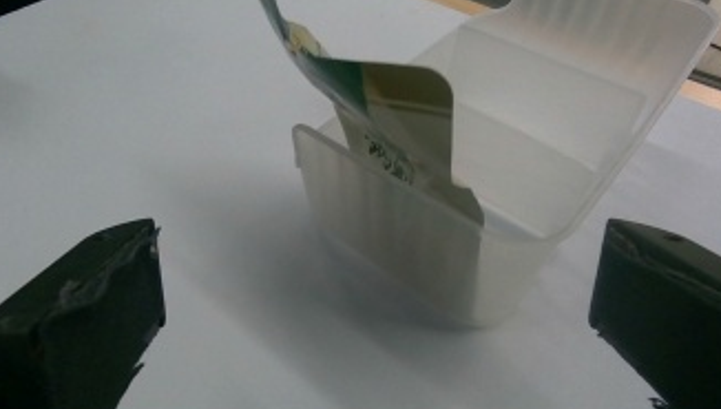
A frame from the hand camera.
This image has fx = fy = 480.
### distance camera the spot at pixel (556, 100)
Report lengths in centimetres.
Roughly 32.1 centimetres

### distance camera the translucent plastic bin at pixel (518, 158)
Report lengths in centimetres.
Roughly 33.9 centimetres

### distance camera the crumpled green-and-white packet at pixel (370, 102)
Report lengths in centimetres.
Roughly 14.3 centimetres

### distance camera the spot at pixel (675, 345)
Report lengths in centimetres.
Roughly 7.6 centimetres

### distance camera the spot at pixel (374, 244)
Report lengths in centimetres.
Roughly 25.2 centimetres

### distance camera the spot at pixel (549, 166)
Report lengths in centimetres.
Roughly 33.1 centimetres

